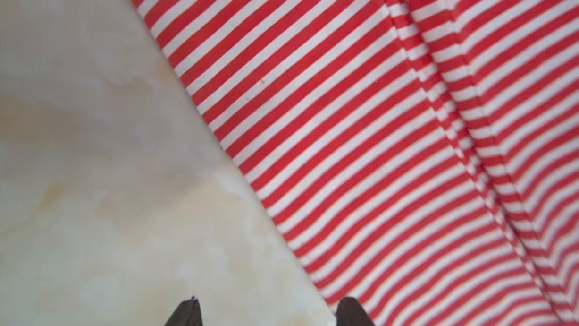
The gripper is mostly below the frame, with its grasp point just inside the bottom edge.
How should I move, left or right, to get my gripper in line with the striped cloth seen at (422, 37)?

Right, judging by the image.

Robot, how far up or down in your own frame do you need to shift to line up with the striped cloth?

You need 6.4 centimeters up.

How far from the camera would you say the striped cloth is?

Around 14.3 centimeters.

